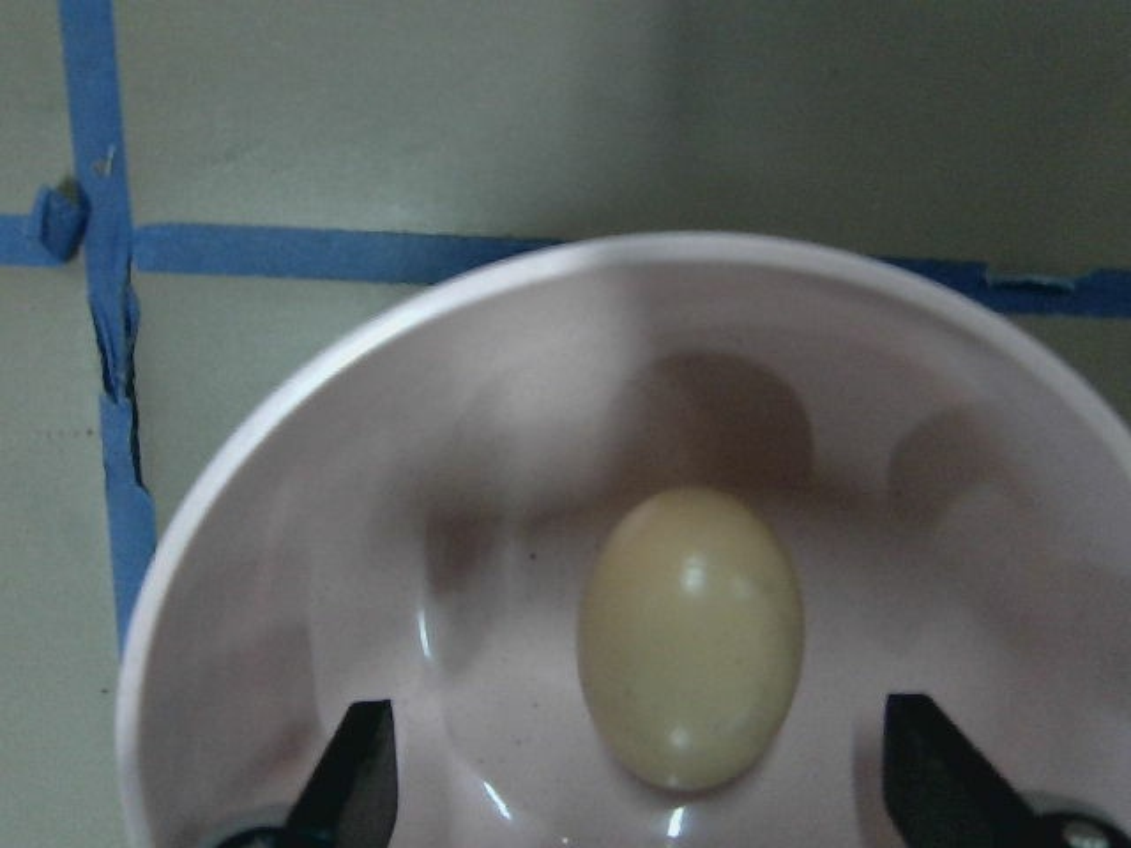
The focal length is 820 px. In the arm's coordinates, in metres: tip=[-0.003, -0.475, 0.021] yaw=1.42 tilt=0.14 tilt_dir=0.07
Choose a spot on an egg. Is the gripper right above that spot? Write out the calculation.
Egg: at (690, 636)
Going straight down, the gripper lands at: (633, 720)
Error right in the picture ~ 0.009 m
Error up in the picture ~ 0.024 m
Picture right, in the arm's axes = (cos(yaw), sin(yaw)) = (cos(1.42), sin(1.42)) = (0.150, 0.989)
Picture up, in the arm's axes = (-sin(yaw), cos(yaw)) = (-0.989, 0.150)
Move = error right * picture right + error up * picture up = 0.009 * (0.150, 0.989) + 0.024 * (-0.989, 0.150) = (-0.022, 0.013) m
Goal = tip + move = (-0.003, -0.475) + (-0.022, 0.013) = (-0.025, -0.462) m
Distance to move = sqrt((-0.022)**2 + 0.013**2) = 0.026 m
Lined up (within 0.02 m)? 0.026 >= 0.02, so no
